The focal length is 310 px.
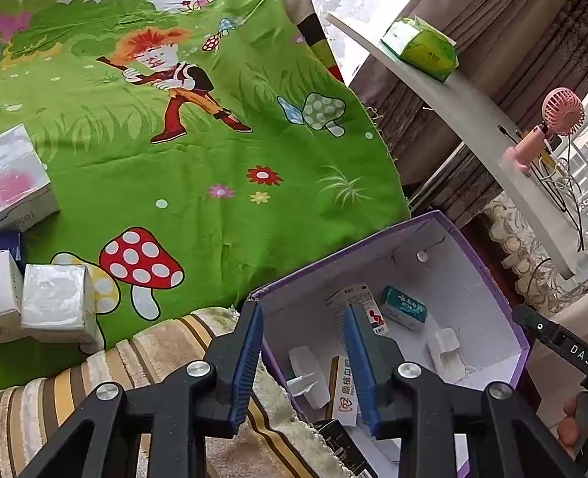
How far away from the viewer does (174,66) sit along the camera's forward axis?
35.9 cm

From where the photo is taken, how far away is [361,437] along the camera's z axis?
11.27 inches

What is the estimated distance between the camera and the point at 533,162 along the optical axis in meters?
0.54

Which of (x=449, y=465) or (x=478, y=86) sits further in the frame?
(x=478, y=86)

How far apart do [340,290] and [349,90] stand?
0.25 meters

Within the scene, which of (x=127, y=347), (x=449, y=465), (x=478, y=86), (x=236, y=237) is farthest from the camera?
(x=478, y=86)

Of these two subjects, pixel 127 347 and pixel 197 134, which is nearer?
pixel 127 347

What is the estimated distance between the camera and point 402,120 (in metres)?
1.07

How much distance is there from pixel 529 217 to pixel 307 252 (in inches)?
13.41

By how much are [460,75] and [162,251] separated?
1.02m

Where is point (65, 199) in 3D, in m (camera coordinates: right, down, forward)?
(-0.187, -0.030, 0.203)

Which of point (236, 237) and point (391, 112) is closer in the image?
point (236, 237)

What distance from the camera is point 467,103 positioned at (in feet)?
1.78

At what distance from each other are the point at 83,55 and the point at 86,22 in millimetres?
91

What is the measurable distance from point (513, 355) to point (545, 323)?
195mm

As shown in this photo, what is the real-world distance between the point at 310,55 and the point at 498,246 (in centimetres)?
156.6

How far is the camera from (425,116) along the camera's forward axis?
1.08 metres

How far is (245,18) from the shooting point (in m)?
0.38

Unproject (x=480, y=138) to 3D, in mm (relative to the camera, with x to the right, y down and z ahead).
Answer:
(293, -156, 411)

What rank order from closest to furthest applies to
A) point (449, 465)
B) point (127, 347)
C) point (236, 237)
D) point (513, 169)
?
point (449, 465) < point (127, 347) < point (236, 237) < point (513, 169)

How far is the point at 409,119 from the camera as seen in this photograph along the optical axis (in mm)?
1071

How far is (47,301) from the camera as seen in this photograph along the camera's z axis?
13.3cm

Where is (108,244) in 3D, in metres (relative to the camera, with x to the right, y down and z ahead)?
(-0.137, 0.005, 0.203)
